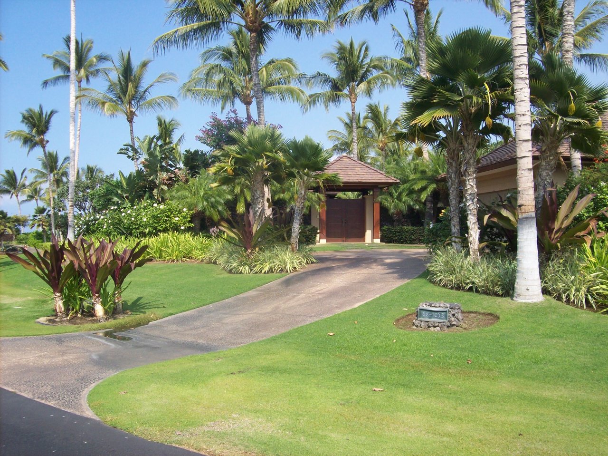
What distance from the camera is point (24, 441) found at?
4.66 metres

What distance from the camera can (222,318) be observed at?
11.3 metres

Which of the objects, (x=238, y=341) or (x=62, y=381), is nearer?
(x=62, y=381)

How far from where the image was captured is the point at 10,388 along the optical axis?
6375 mm

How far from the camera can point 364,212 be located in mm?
27922

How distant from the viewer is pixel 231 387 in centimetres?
613

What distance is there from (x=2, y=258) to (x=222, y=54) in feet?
60.5

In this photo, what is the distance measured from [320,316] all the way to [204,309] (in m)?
3.00

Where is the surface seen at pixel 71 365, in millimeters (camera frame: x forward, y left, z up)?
(7543, 3370, -1994)

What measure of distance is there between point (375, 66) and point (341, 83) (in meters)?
2.67

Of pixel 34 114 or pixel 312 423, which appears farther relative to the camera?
pixel 34 114

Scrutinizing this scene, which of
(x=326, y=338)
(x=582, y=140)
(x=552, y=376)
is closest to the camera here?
(x=552, y=376)

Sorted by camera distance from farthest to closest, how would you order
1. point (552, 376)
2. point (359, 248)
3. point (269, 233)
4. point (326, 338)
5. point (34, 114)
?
1. point (34, 114)
2. point (359, 248)
3. point (269, 233)
4. point (326, 338)
5. point (552, 376)

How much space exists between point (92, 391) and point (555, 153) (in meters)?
10.3

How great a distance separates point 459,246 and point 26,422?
33.0 feet

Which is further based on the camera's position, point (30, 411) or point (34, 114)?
point (34, 114)

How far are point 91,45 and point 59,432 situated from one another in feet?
130

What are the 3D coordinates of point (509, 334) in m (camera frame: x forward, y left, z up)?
(8.20, -3.24, -1.67)

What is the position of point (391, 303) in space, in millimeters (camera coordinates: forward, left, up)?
(10992, -1855, -1588)

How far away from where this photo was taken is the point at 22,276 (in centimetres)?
2041

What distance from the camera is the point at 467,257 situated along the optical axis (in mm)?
11898

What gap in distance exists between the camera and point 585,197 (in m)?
10.5

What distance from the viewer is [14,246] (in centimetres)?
3562
